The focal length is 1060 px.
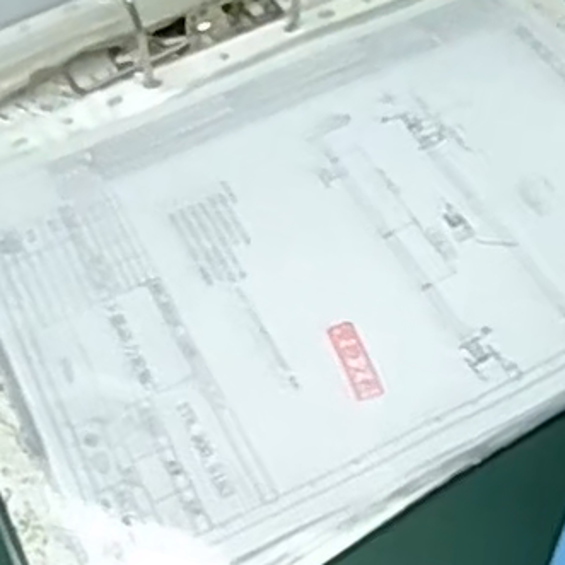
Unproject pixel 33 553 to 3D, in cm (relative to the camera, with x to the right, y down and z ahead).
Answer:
(-8.8, 9.5, 39.1)

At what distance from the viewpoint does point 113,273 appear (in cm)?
44.7

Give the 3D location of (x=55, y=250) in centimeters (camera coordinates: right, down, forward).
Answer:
(-9.7, -1.4, 45.5)

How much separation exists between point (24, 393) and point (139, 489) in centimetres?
6.3

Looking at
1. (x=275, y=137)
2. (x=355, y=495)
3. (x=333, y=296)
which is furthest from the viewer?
(x=275, y=137)

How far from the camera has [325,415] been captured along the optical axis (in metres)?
0.406

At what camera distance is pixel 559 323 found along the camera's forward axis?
42.1 cm

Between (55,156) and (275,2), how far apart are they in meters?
0.147

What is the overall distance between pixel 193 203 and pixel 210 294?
0.047 m

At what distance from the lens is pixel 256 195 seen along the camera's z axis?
1.526ft

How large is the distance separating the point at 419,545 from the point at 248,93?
0.218 meters

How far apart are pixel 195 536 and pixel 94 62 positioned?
24.7 cm

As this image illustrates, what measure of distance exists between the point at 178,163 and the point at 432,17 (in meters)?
0.148

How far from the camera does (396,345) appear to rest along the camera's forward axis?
421 millimetres

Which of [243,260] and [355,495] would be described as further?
[243,260]

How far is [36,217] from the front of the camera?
462 millimetres

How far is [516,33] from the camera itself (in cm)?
50.6

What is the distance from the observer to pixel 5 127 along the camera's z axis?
1.641ft

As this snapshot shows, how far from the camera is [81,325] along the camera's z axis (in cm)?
43.3

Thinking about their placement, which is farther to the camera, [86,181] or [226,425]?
[86,181]

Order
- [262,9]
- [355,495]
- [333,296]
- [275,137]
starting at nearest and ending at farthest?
[355,495], [333,296], [275,137], [262,9]

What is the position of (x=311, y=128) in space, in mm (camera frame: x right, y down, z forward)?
(13, -70, 484)

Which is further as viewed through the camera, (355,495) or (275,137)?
(275,137)
